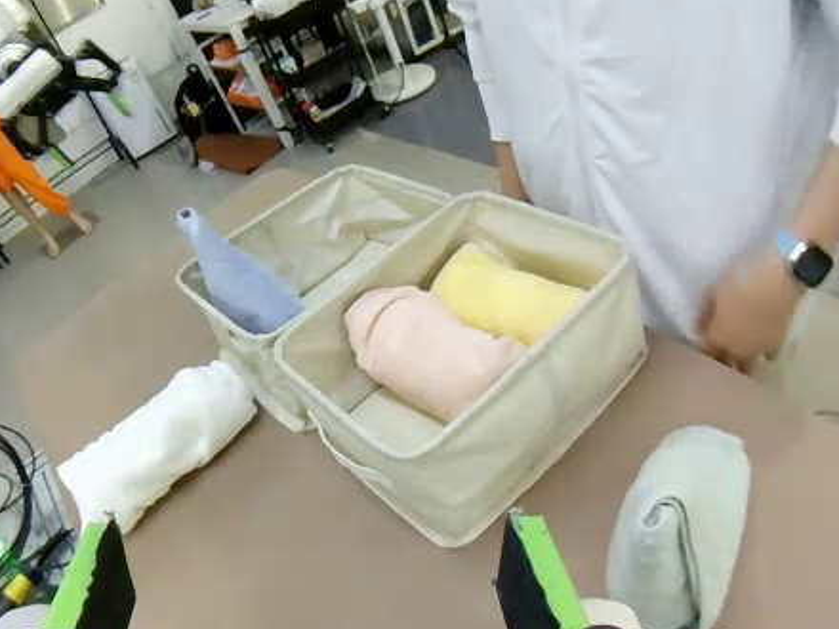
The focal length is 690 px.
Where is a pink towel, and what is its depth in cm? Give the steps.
Position in the image: (410, 344)
Edge pixels: (401, 394), (448, 309)
Span in the image = √((448 - 401)² + (394 - 309)²) = 97 px
Real span ≈ 9.2 cm
Distance from the camera = focal length · real span / span in the image = 690 · 9.2 / 97 = 65.4 cm
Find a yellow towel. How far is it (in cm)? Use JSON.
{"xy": [500, 300], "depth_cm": 63.9}
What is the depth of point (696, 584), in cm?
38.8
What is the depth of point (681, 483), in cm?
44.2
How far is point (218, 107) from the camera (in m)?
3.88
